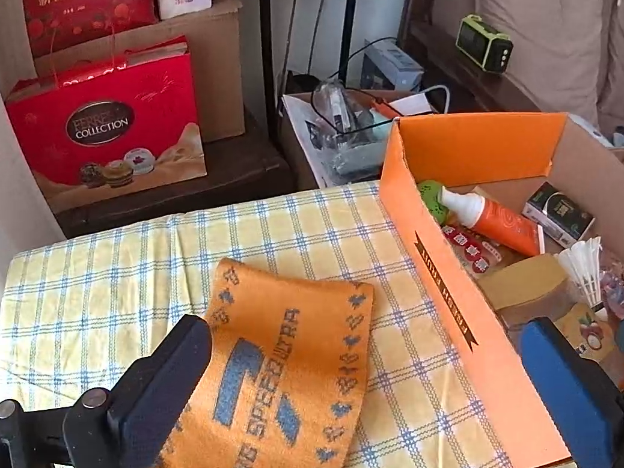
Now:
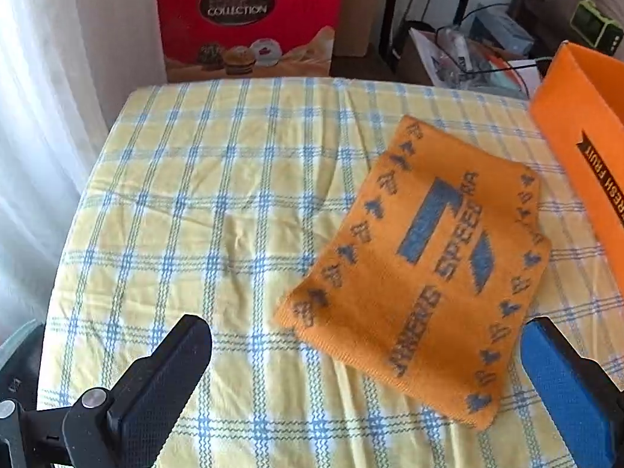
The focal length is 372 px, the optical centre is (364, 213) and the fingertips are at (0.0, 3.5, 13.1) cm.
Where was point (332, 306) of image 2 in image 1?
out of view
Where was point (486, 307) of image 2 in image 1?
[302, 457]
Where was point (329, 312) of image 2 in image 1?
out of view
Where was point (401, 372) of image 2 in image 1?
out of view
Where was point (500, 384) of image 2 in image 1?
out of view
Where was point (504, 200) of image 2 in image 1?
[327, 334]
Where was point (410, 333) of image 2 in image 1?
out of view
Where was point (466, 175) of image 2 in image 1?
[287, 314]
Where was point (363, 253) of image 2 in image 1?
[186, 421]
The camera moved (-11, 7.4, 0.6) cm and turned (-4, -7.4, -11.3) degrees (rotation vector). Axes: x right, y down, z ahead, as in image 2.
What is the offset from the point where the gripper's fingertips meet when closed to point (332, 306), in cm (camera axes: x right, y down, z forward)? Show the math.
In image 1: out of view, so can't triangulate
Estimated depth ≈ 18.2 cm
Right of the camera ≈ -1.6 cm
Down from the camera ≈ 4.7 cm
Offset = (right, down, depth) - fingertips = (-1.6, 4.7, 18.2) - (0.0, 3.5, 13.1) = (-1.6, 1.2, 5.1) cm
If I closed now, would that point be between the fingertips? no
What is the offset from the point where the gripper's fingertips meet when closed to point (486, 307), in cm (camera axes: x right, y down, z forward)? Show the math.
In image 1: (302, 457)
Lens distortion: too large to triangulate
Estimated depth ≈ 20.0 cm
Right of the camera ≈ 7.0 cm
Down from the camera ≈ 5.4 cm
Offset = (right, down, depth) - fingertips = (7.0, 5.4, 20.0) - (0.0, 3.5, 13.1) = (7.0, 1.9, 6.9) cm
If I closed now, would that point be between the fingertips? no
